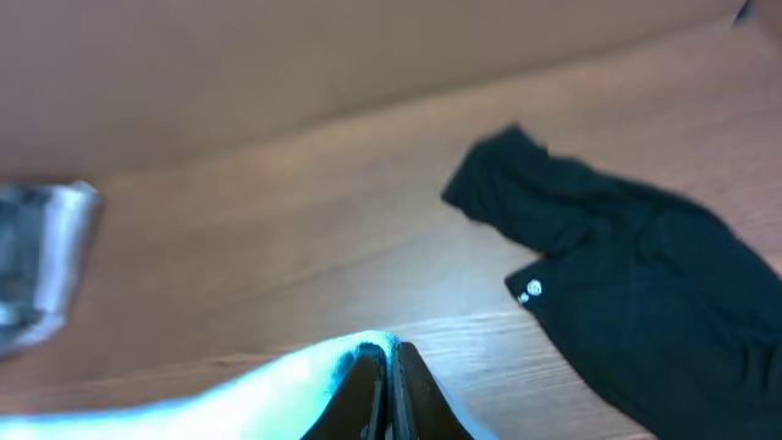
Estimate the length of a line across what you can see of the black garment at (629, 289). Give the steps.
Physical size ≈ 26.8 cm
Opposite edges: (565, 357), (707, 210)
Size in the image = √((707 - 565)² + (357 - 210)²) = 204 px
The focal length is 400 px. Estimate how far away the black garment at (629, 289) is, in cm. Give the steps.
Distance from the camera = focal length × physical size / size in the image = 400 × 26.8 / 204 = 52.5 cm
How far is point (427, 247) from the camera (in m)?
0.58
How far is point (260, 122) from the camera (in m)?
0.69
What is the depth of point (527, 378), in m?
0.48
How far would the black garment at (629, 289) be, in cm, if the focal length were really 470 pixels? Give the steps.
Distance from the camera = focal length × physical size / size in the image = 470 × 26.8 / 204 = 61.7 cm
